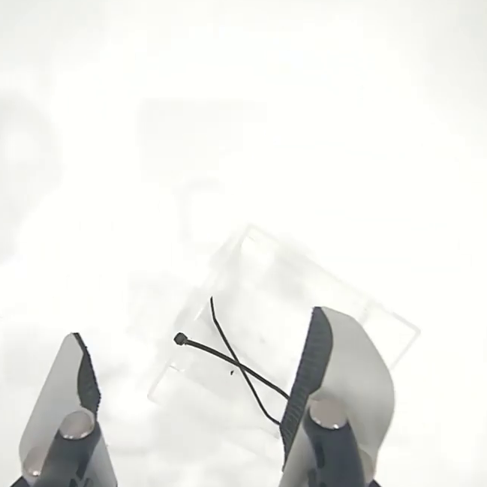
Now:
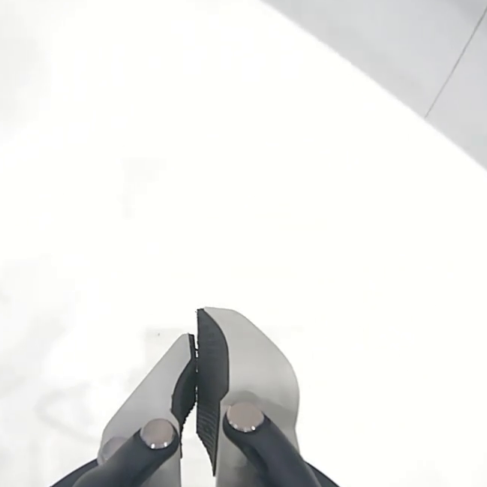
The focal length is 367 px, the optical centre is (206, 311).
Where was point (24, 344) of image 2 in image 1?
[43, 223]
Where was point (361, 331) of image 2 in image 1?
[463, 257]
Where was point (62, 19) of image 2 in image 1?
out of view
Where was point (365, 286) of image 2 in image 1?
[479, 199]
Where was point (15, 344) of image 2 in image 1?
[32, 222]
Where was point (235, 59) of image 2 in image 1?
out of view
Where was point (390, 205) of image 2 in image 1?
out of view
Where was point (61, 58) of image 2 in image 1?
out of view
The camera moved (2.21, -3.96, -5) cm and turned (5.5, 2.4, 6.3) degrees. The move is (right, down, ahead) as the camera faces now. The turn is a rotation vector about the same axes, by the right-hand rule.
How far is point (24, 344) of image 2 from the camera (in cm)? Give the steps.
Match in image 1: (43, 223)
Lens distortion: small
Corrected for the turn = (43, 223) rotated by (-5.5, -2.4, -6.3) degrees = (20, 277)
Parallax in y = 277 - 344 = -67 px
Pixels from centre = 277 - 311 = -34 px
Depth = (focal length × move down - pixels from centre × move ahead) / parallax = (367 × (-3.96) - (-34) × (-5)) / (-67) = (-1453.32 - 170) / (-67) = -1623.32 / (-67) = 24.2 cm
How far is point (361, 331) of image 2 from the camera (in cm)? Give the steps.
Match in image 1: (463, 257)
Lens distortion: too large to triangulate
Depth ≈ 25.3 cm
